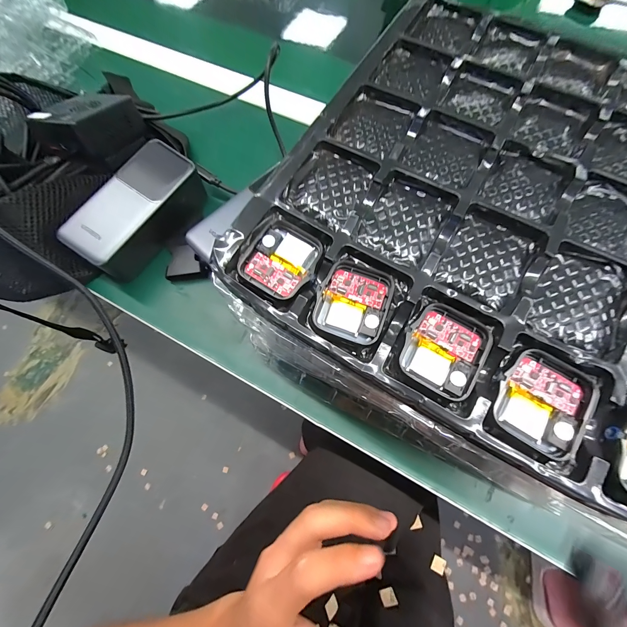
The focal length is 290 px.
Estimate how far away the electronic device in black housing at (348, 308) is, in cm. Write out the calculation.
Opposite edges: (368, 271), (342, 338)
Physical size ≈ 3.9 cm
Size in the image = √((368 − 342)² + (338 − 271)²) = 72 px
Depth = focal length × physical size / size in the image = 290 × 3.9 / 72 = 15.7 cm
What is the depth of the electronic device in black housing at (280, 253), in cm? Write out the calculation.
Opposite edges: (301, 228), (261, 290)
Physical size ≈ 4.2 cm
Size in the image = √((301 − 261)² + (290 − 228)²) = 74 px
Depth = focal length × physical size / size in the image = 290 × 4.2 / 74 = 16.5 cm
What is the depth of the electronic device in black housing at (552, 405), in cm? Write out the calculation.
Opposite edges: (501, 380), (584, 426)
Physical size ≈ 4.4 cm
Size in the image = √((584 − 501)² + (426 − 380)²) = 95 px
Depth = focal length × physical size / size in the image = 290 × 4.4 / 95 = 13.4 cm
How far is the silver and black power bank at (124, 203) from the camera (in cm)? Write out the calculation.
Opposite edges: (89, 262), (191, 161)
Physical size ≈ 14.2 cm
Size in the image = √((191 − 89)² + (262 − 161)²) = 144 px
Depth = focal length × physical size / size in the image = 290 × 14.2 / 144 = 28.6 cm
